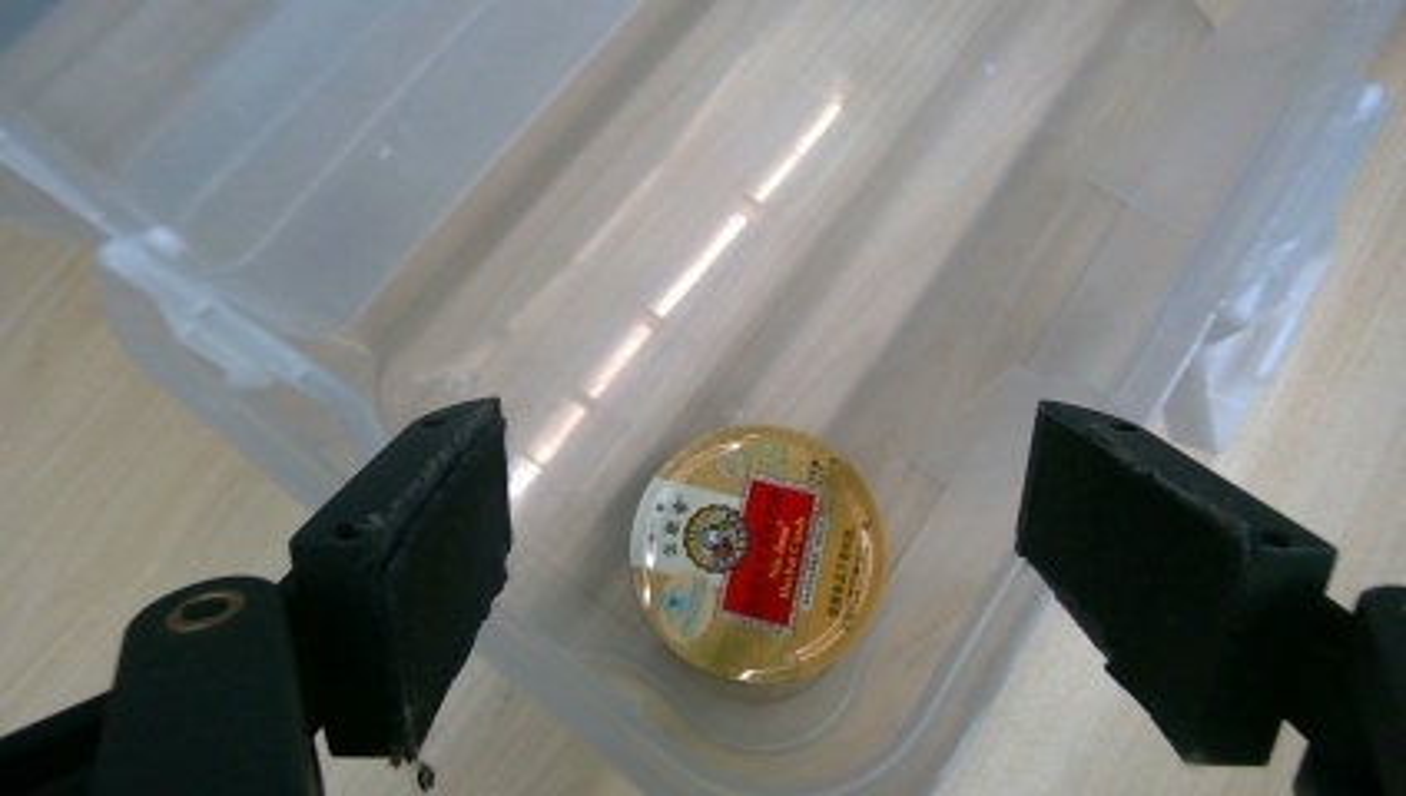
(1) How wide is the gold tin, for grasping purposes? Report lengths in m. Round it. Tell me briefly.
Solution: About 0.07 m across.
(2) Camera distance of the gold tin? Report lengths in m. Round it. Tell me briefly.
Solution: The depth is 0.20 m.
